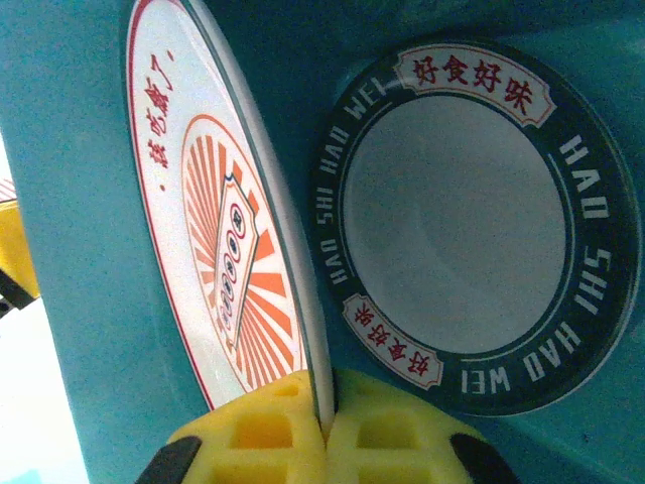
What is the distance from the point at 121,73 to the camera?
0.542 ft

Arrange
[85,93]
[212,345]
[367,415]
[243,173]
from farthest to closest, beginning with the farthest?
[212,345]
[85,93]
[243,173]
[367,415]

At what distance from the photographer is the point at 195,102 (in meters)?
0.130

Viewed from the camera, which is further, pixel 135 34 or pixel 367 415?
pixel 135 34

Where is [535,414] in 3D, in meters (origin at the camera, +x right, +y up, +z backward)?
(0.105, -0.083, -0.189)

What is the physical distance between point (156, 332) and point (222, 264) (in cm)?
10.4

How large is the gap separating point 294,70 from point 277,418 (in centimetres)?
17.8

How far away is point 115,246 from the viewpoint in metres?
0.203

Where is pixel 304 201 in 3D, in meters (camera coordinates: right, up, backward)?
(-0.009, 0.028, -0.268)

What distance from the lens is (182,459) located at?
5.7 cm

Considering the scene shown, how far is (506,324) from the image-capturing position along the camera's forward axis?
175 millimetres

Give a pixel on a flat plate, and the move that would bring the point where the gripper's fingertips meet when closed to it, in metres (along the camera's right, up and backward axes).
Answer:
(458,227), offset (0.064, 0.043, -0.092)

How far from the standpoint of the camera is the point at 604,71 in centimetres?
13.7

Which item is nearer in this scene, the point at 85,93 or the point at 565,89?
the point at 565,89

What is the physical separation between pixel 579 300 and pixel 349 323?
141mm

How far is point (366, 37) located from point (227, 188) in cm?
11.2

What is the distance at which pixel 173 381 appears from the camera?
0.751 ft

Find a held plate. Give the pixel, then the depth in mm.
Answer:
[217, 242], 156 mm

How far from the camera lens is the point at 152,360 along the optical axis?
0.230 metres
